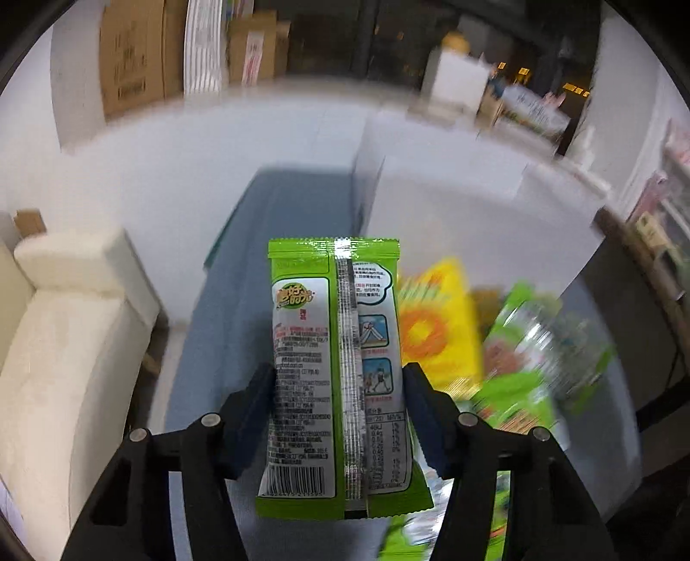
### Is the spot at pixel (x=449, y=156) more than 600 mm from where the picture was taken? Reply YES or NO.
NO

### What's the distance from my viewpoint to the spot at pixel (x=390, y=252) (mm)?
149

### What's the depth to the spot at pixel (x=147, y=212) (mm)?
455

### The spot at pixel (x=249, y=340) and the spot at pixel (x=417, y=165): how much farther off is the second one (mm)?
148

